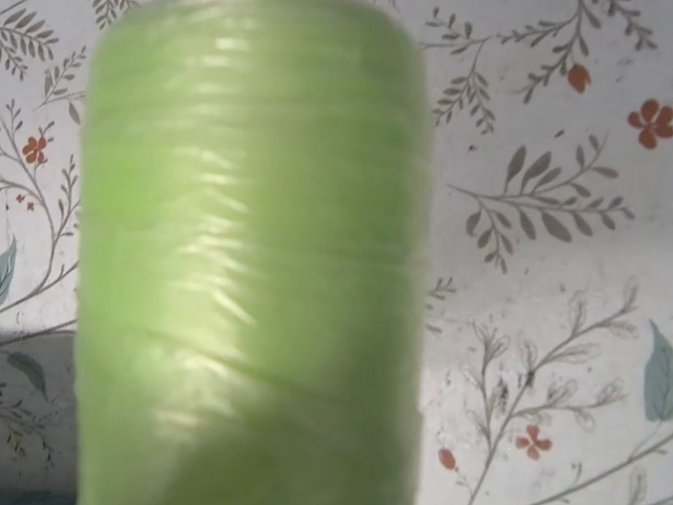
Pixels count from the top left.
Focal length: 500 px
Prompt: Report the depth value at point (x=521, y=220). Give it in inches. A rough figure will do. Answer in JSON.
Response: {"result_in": 9}

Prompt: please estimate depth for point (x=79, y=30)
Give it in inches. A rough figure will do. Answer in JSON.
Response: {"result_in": 9}

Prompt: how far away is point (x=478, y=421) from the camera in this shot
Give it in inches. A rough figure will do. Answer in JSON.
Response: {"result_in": 8}

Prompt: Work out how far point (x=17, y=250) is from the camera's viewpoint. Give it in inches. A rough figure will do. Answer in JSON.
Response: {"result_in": 9}

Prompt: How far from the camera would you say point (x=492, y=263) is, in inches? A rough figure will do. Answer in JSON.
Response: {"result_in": 9}

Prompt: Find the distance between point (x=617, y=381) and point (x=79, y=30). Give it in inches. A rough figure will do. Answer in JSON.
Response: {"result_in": 11}

